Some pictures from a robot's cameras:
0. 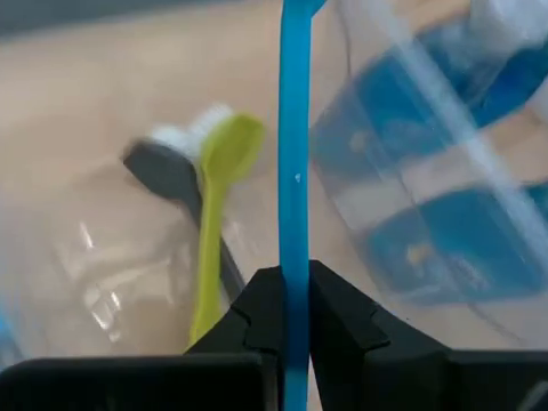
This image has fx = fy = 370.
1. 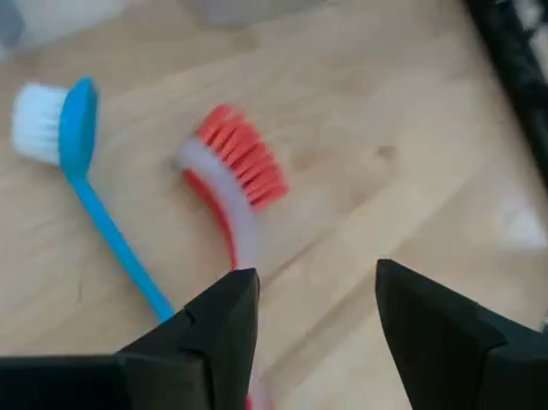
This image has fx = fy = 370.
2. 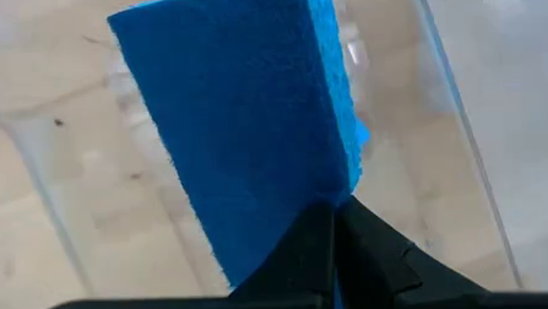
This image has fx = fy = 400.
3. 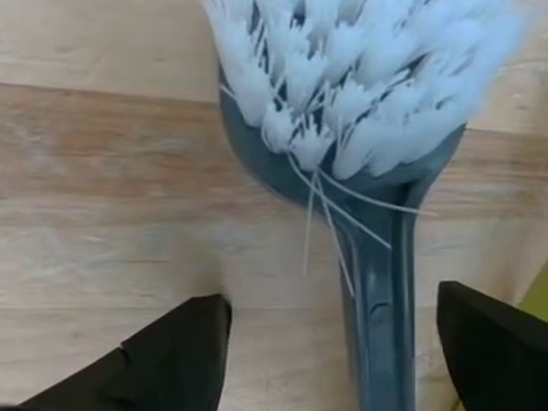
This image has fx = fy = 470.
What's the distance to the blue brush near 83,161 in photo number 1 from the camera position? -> Roughly 186 millimetres from the viewpoint.
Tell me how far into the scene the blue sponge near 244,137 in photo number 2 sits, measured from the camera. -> Its depth is about 100 millimetres.
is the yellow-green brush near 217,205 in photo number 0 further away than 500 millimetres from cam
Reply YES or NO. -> NO.
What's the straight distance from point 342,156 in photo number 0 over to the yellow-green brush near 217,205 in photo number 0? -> About 101 millimetres apart.
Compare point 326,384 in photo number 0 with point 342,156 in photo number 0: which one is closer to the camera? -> That's point 326,384 in photo number 0.
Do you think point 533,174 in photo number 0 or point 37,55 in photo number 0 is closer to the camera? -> Point 37,55 in photo number 0.
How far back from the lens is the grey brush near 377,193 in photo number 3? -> It's 91 millimetres away.
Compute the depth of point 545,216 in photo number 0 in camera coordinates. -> Close to 176 millimetres.
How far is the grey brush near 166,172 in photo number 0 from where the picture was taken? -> 253 millimetres from the camera.
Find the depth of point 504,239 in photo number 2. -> It's about 246 millimetres away.
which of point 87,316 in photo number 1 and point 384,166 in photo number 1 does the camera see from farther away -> Point 384,166 in photo number 1, it's more distant.
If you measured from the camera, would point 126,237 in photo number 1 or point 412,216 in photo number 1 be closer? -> The closer one is point 126,237 in photo number 1.
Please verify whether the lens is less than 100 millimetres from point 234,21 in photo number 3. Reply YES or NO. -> YES.
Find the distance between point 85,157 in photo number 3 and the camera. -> It's roughly 86 millimetres from the lens.
